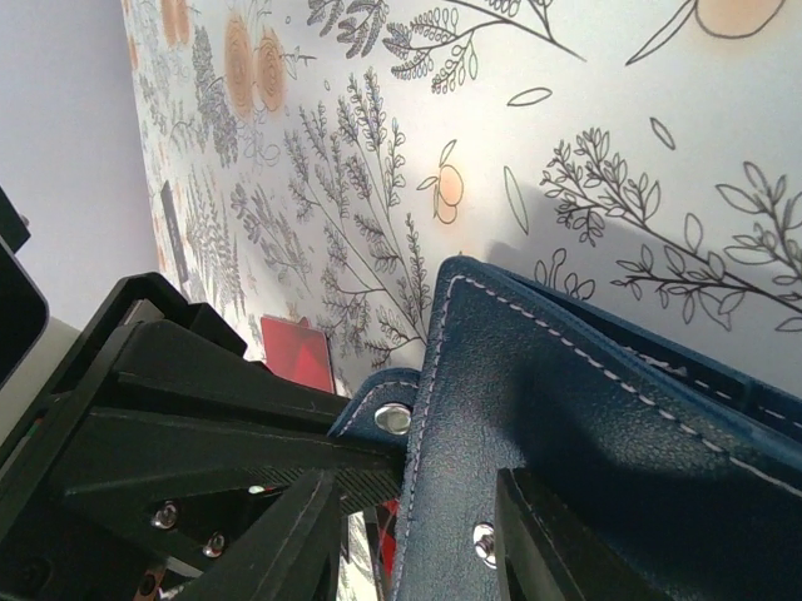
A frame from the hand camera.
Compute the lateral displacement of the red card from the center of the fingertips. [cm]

left by 5.8 cm

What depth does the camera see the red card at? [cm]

23.8 cm

